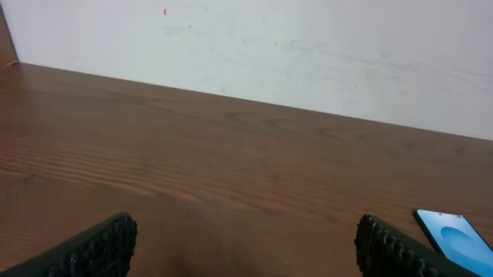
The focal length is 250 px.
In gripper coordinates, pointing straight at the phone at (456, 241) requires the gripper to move down.
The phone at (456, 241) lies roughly 36.1 cm from the fingertips.
